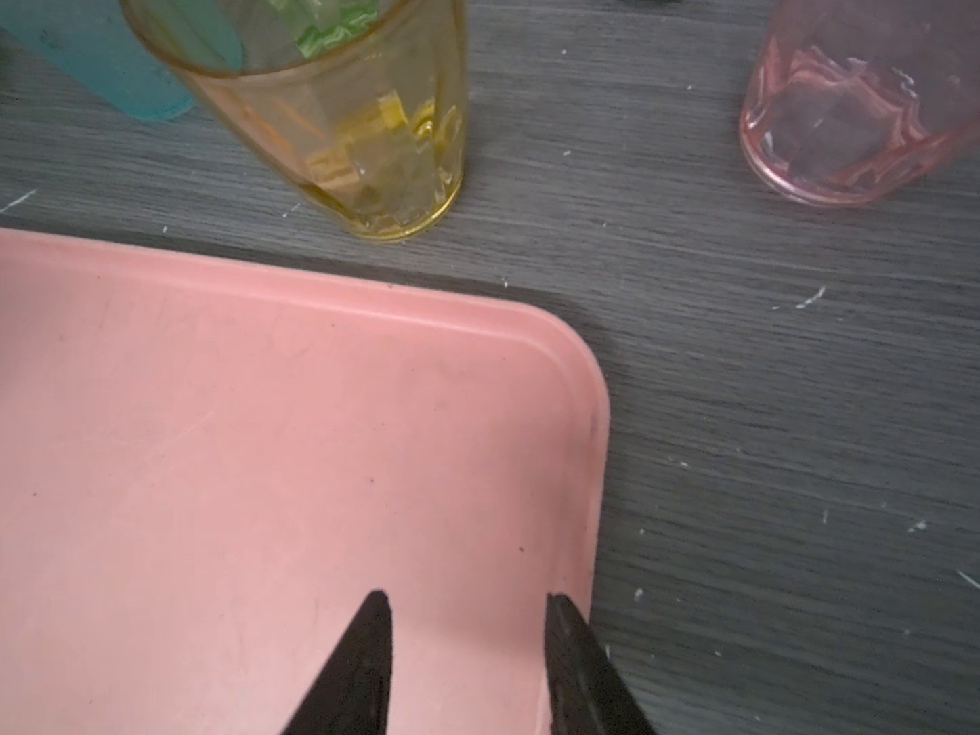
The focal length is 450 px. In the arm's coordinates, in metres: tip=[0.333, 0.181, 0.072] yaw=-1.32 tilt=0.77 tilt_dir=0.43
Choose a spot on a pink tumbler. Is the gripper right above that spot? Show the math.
Pink tumbler: at (925, 43)
Going straight down, the gripper lands at: (498, 572)
Gap right in the picture ≈ 0.105 m
Gap up in the picture ≈ 0.111 m
Picture right, in the arm's axes = (cos(yaw), sin(yaw)) = (cos(-1.32), sin(-1.32)) = (0.248, -0.969)
Picture up, in the arm's axes = (-sin(yaw), cos(yaw)) = (0.969, 0.248)
Move = gap right · picture right + gap up · picture up = 0.105 · (0.248, -0.969) + 0.111 · (0.969, 0.248) = (0.134, -0.074) m
Goal = tip + move = (0.333, 0.181) + (0.134, -0.074) = (0.467, 0.107) m
Length of the move = √(0.134² + (-0.074)²) = 0.153 m
Lined up (within 0.02 m)? 0.153 ≥ 0.02, so no
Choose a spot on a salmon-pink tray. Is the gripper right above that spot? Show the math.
Salmon-pink tray: at (162, 449)
Going straight down, the gripper lands at: (498, 572)
Gap right in the picture ≈ -0.126 m
Gap up in the picture ≈ 0.039 m
Picture right, in the arm's axes = (cos(yaw), sin(yaw)) = (cos(-1.32), sin(-1.32)) = (0.248, -0.969)
Picture up, in the arm's axes = (-sin(yaw), cos(yaw)) = (0.969, 0.248)
Move = gap right · picture right + gap up · picture up = -0.126 · (0.248, -0.969) + 0.039 · (0.969, 0.248) = (0.007, 0.132) m
Goal = tip + move = (0.333, 0.181) + (0.007, 0.132) = (0.340, 0.313) m
Length of the move = √(0.007² + 0.132²) = 0.132 m
Lined up (within 0.02 m)? 0.132 ≥ 0.02, so no
